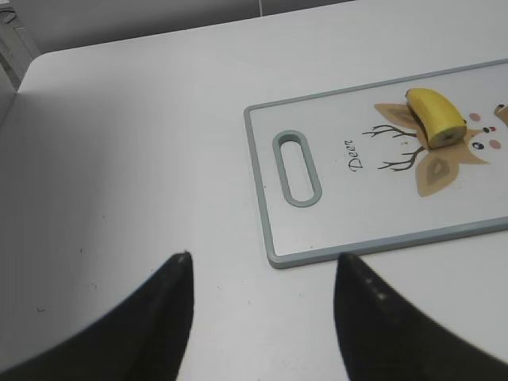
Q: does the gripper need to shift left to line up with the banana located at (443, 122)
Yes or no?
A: No
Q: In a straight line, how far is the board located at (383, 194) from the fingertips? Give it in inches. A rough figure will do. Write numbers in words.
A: Eleven inches
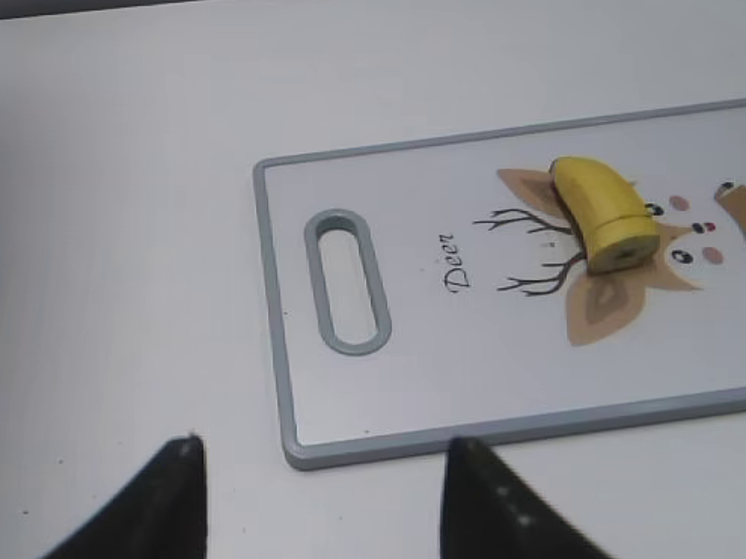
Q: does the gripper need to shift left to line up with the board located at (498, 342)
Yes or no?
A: No
